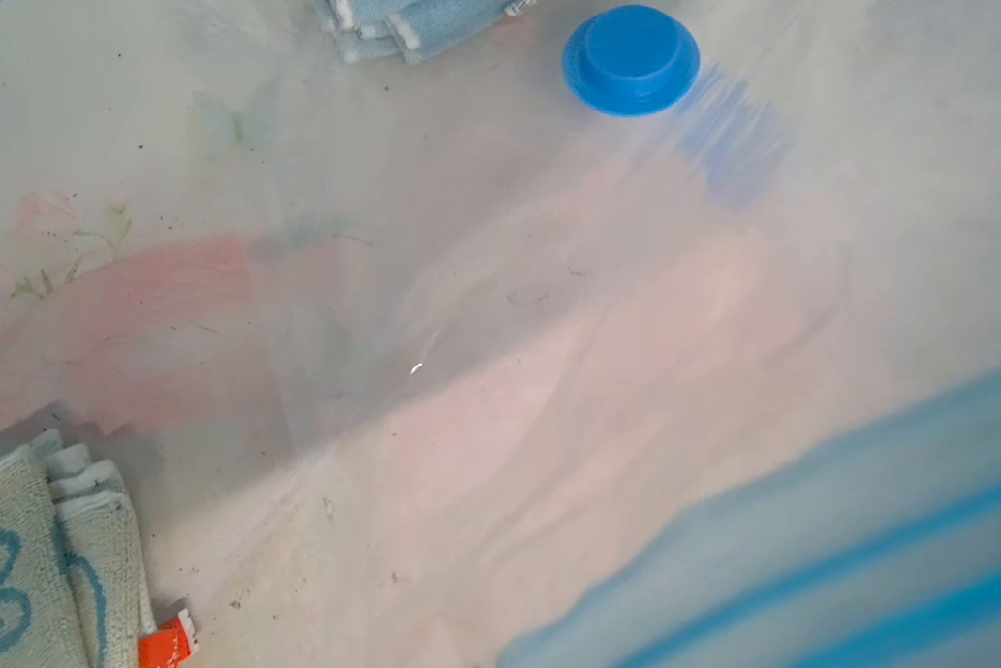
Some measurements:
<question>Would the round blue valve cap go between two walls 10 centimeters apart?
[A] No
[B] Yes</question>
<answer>[B] Yes</answer>
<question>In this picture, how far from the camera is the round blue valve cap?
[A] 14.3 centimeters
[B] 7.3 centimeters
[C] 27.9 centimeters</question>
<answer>[C] 27.9 centimeters</answer>
